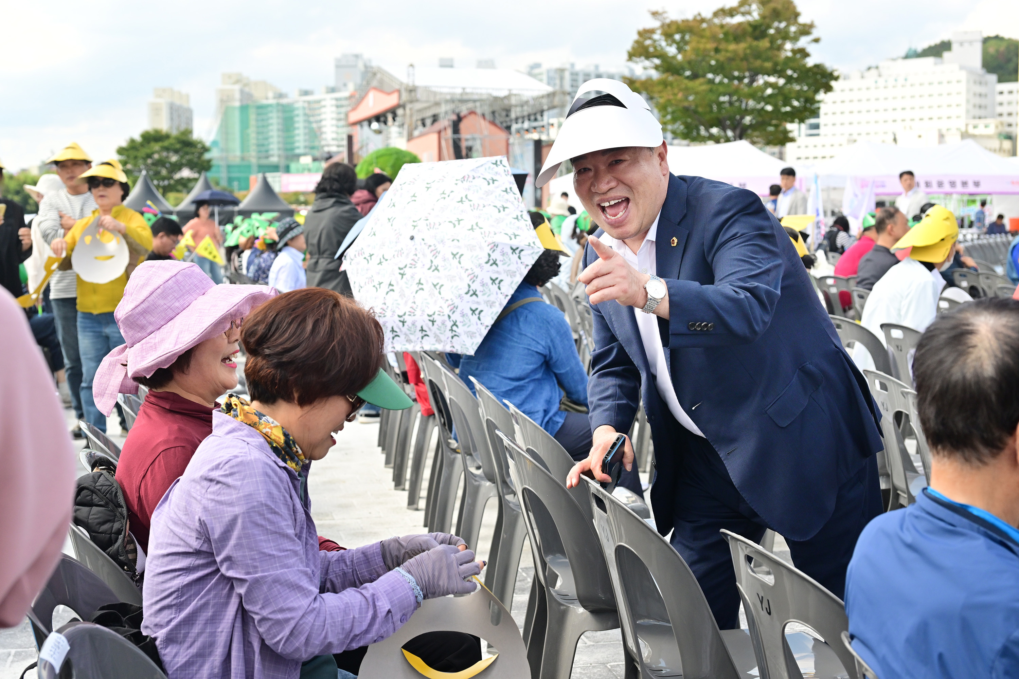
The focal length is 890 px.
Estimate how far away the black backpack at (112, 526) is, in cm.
202.0
